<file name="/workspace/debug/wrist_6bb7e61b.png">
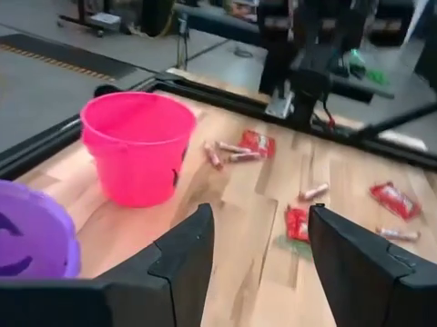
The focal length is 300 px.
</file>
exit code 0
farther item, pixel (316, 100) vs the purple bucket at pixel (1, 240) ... Pixel (316, 100).
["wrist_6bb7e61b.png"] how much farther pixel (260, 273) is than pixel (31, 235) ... 110 mm.
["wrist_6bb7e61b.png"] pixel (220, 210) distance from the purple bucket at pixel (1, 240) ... 261 mm.
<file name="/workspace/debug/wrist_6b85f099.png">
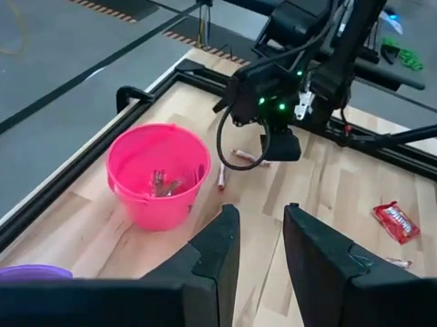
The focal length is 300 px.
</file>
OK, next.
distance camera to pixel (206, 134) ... 645 mm.
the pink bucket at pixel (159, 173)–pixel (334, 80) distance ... 398 mm.
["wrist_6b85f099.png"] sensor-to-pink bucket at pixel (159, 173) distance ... 535 mm.
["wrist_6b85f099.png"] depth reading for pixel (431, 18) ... 4253 mm.
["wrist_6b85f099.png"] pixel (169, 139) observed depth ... 491 mm.
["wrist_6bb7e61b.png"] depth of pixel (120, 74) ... 3043 mm.
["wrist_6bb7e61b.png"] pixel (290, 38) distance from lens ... 398 mm.
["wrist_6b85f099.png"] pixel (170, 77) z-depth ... 743 mm.
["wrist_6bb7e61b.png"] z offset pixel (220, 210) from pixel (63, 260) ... 210 mm.
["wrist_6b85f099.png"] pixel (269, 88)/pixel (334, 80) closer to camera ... Pixel (269, 88).
